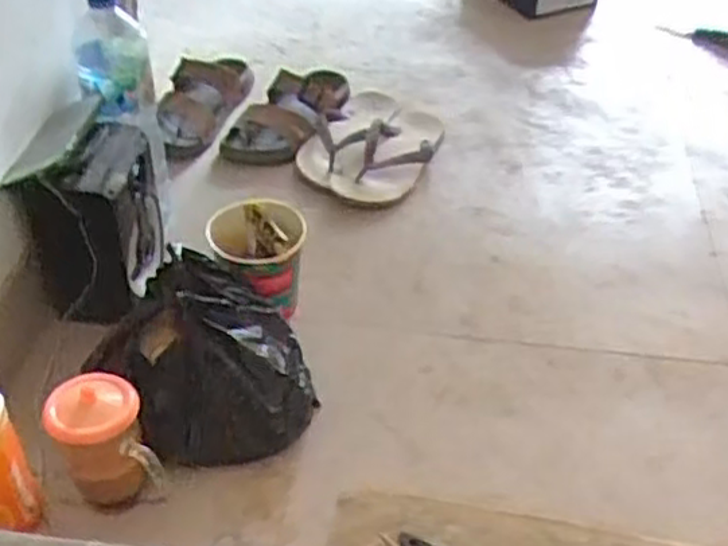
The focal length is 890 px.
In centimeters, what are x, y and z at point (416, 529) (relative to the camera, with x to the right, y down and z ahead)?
(4.9, 23.9, 82.9)

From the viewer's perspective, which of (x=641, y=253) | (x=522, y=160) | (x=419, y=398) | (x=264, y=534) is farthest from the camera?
(x=522, y=160)

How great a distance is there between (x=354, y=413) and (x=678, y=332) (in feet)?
1.32

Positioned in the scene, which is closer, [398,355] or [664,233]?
[398,355]

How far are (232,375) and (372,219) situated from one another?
0.39 meters

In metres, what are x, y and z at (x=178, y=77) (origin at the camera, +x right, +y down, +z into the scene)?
(-0.265, -0.280, 1.262)

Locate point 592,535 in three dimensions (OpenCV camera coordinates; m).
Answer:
(0.209, 0.240, 0.814)

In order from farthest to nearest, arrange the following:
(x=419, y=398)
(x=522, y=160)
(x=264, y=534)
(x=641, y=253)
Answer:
1. (x=522, y=160)
2. (x=641, y=253)
3. (x=419, y=398)
4. (x=264, y=534)

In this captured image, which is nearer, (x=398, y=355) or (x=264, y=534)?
(x=264, y=534)

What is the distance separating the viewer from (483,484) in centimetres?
88.3

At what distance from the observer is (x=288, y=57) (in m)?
1.66

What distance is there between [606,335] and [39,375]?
631 mm

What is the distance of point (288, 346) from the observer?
0.90 metres

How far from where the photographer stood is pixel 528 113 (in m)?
1.36

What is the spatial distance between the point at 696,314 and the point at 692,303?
2.1cm

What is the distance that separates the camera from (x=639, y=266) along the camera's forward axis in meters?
1.12

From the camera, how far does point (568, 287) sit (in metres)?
1.08

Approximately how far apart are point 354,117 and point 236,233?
36.9 cm

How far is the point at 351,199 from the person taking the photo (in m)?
1.17

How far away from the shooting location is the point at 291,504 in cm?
84.7

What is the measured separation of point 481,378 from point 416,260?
19.2cm

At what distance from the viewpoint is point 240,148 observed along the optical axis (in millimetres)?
1228

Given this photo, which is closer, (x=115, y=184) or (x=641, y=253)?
(x=115, y=184)
